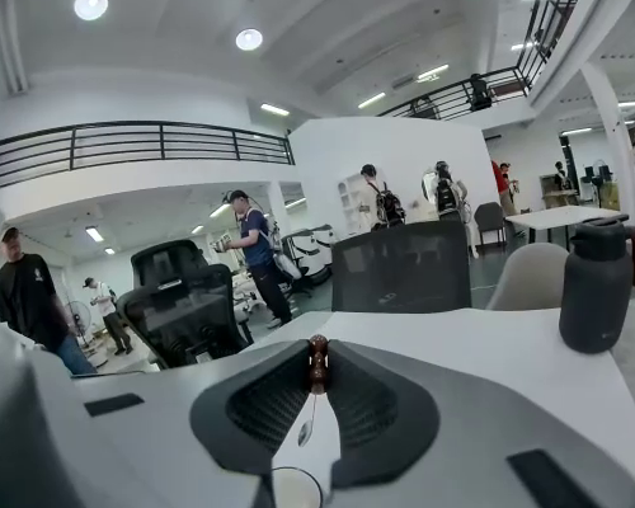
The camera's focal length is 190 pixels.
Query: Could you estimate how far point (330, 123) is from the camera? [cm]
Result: The depth is 358.9 cm.
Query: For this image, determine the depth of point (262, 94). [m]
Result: Depth: 3.891 m.
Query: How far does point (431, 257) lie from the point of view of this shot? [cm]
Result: It's 50.5 cm away.
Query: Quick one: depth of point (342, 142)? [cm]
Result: About 354.0 cm.
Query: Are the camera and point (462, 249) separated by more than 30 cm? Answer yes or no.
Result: yes
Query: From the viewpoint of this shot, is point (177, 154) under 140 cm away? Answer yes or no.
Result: no
